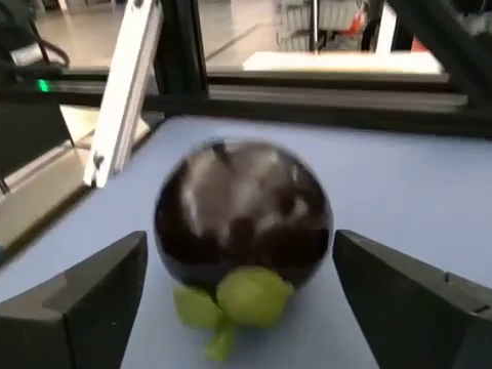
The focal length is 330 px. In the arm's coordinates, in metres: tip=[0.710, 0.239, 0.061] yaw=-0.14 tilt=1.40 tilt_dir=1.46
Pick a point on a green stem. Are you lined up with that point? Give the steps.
Green stem: pixel (254, 296)
Spot straight below the gripper: (239, 241)
Gap right in the image ≈ 0.002 m
Gap up in the image ≈ -0.022 m
Image right, in the arm's axes = (cos(yaw), sin(yaw)) = (cos(-0.14), sin(-0.14)) = (0.990, -0.140)
Image up, in the arm's axes = (-sin(yaw), cos(yaw)) = (0.140, 0.990)
Move = gap right × image right + gap up × image up = 0.002 × (0.990, -0.140) + (-0.022) × (0.140, 0.990) = (-0.001, -0.022) m
New position = tip + move = (0.710, 0.239) + (-0.001, -0.022) = (0.709, 0.217) m
Length of the move = √((-0.001)² + (-0.022)²) = 0.022 m
Lined up (within 0.02 m)? 0.022 ≥ 0.02, so no
